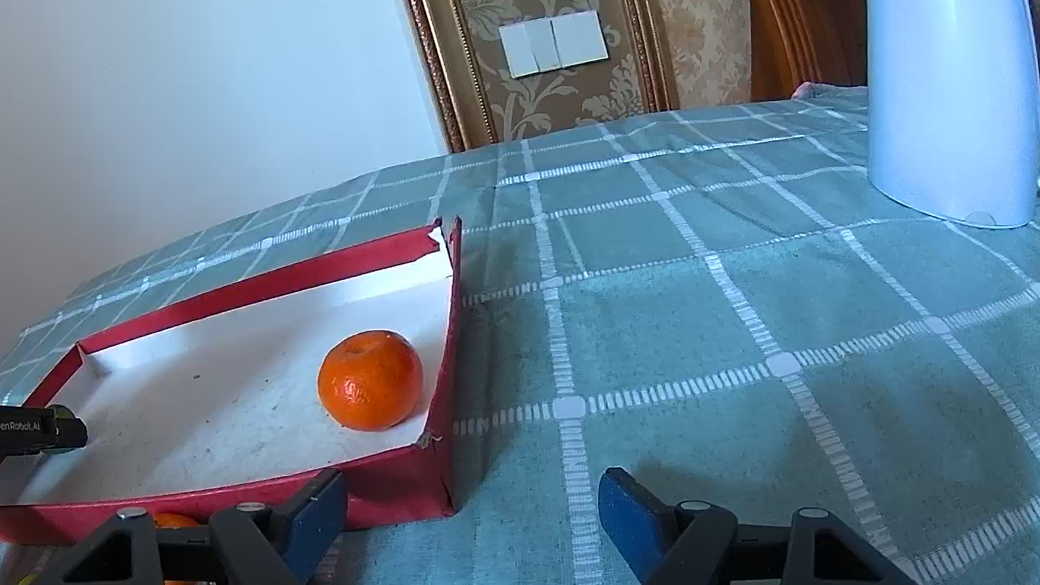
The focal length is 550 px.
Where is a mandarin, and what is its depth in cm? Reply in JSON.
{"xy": [371, 377], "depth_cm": 21.0}
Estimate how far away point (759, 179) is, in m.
0.352
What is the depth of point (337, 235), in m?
0.475
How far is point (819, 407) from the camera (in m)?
0.169
